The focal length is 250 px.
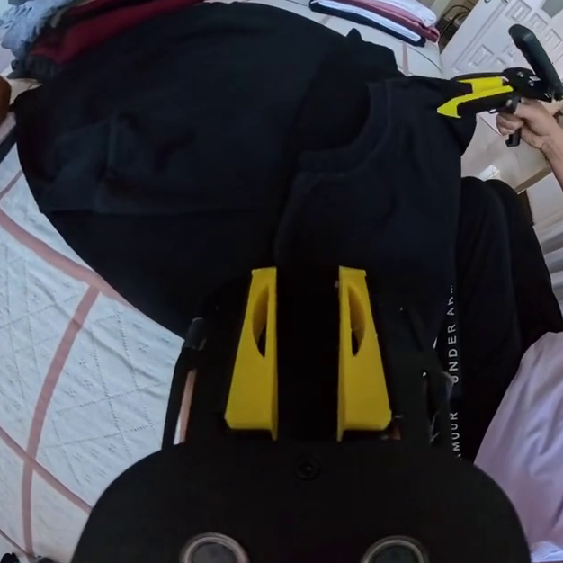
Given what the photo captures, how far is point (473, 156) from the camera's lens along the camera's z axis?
1.284 m

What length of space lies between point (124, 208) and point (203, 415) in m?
0.171

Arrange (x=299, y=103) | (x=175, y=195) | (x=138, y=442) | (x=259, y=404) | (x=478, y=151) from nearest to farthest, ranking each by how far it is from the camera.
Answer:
1. (x=259, y=404)
2. (x=138, y=442)
3. (x=175, y=195)
4. (x=299, y=103)
5. (x=478, y=151)

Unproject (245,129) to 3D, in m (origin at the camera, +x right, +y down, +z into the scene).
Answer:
(-0.036, -0.142, 0.211)

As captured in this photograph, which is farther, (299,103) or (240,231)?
(299,103)

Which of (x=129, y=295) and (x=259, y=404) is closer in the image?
(x=259, y=404)

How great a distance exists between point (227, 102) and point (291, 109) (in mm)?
67

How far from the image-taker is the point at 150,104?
0.199 metres

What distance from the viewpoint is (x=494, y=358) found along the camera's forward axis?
0.256 m

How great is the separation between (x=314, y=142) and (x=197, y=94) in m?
0.137

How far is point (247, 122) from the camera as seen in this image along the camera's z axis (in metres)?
0.214

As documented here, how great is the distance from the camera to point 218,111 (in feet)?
0.697

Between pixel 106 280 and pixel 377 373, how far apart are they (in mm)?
187

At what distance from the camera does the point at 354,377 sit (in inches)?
2.82

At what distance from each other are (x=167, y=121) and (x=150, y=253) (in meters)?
0.134

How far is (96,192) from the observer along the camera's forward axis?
6.46 inches

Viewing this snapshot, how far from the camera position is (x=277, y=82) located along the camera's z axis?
23.7 centimetres

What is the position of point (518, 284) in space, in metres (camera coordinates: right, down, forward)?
(0.384, 0.008, 0.297)

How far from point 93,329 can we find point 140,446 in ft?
0.299

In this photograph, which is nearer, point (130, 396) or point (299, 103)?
point (130, 396)

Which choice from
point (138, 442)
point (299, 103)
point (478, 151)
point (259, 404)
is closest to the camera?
point (259, 404)

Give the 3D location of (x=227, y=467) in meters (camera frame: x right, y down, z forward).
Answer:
(-0.013, 0.042, 0.048)

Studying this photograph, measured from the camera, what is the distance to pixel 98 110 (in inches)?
7.08
